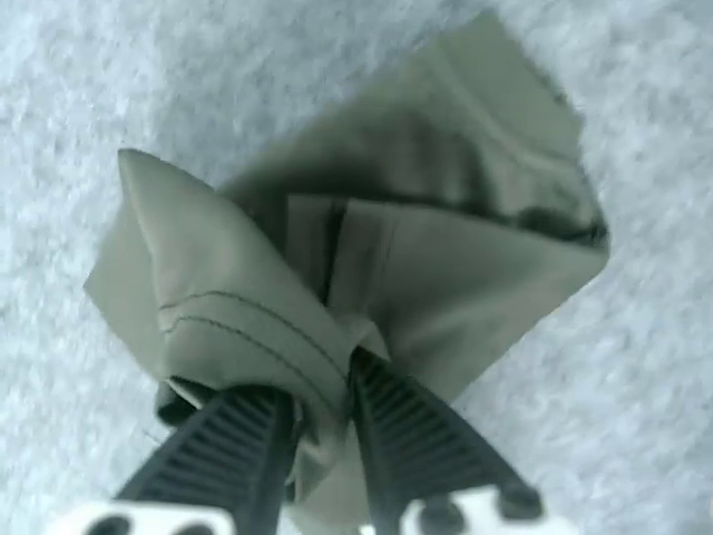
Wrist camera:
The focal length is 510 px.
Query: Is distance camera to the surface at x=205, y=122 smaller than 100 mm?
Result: No
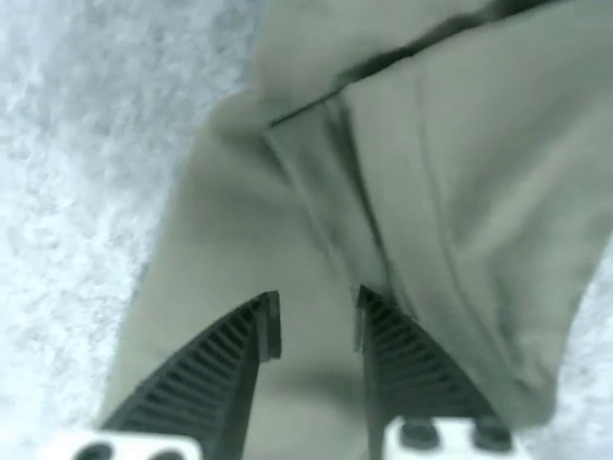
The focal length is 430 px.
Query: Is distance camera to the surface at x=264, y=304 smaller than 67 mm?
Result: No
